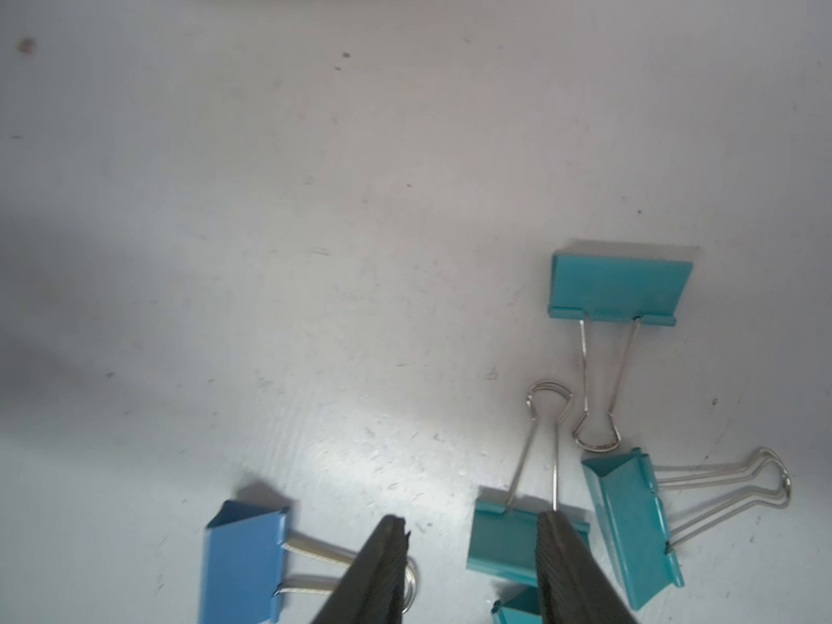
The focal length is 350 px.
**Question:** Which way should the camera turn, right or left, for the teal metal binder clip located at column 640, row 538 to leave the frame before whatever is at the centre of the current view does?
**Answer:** Left.

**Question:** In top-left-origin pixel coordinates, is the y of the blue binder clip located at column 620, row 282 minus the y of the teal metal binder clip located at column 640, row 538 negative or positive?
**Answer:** Negative.

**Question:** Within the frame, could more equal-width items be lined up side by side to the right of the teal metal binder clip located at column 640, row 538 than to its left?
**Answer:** No.

